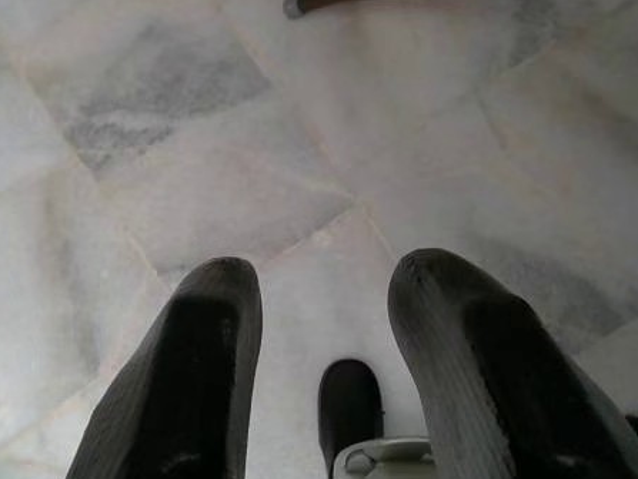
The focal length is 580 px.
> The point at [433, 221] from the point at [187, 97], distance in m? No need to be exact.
0.33
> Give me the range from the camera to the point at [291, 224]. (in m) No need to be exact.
0.68
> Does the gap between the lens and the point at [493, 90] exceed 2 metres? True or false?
false
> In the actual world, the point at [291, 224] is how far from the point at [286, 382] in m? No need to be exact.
0.18
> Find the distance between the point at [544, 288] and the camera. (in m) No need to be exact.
0.67
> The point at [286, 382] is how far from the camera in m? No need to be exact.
0.65
